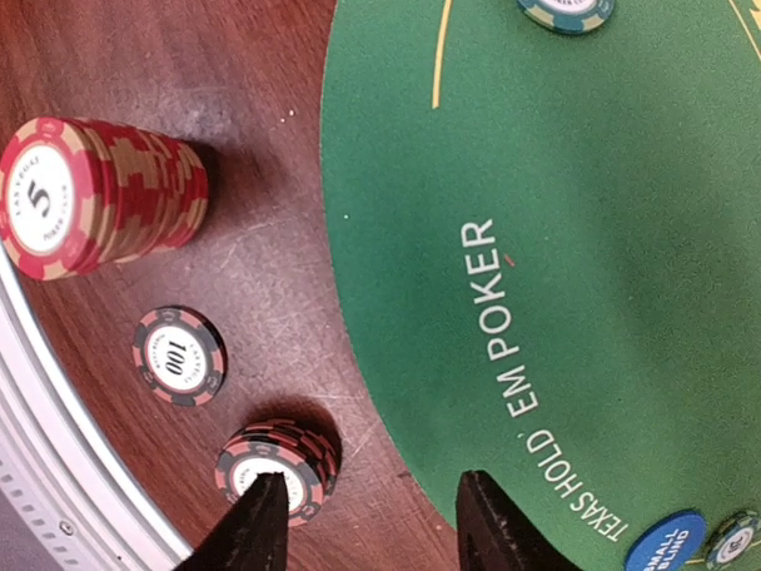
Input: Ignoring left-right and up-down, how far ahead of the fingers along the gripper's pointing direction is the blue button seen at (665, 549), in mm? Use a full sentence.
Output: Ignoring sideways offset, the blue button seen at (665, 549) is ahead of the fingertips along the gripper's axis by 11mm.
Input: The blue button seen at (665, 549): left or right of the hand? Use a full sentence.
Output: Horizontally, the blue button seen at (665, 549) is offset from the gripper to the right.
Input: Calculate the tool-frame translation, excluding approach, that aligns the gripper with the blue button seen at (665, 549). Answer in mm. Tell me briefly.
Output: It's 146mm to the right and 97mm down.
